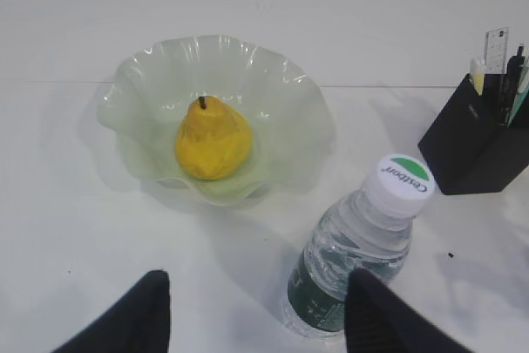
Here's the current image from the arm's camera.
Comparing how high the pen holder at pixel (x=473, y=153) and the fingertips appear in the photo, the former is higher.
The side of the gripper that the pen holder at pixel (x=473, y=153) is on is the right.
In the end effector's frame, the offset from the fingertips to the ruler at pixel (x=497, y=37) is 22cm right, 6cm up and 33cm forward.
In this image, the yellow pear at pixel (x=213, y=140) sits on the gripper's left.
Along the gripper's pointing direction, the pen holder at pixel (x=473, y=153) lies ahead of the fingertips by 29cm.
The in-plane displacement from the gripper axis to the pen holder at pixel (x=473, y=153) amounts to 21cm right and 4cm down.
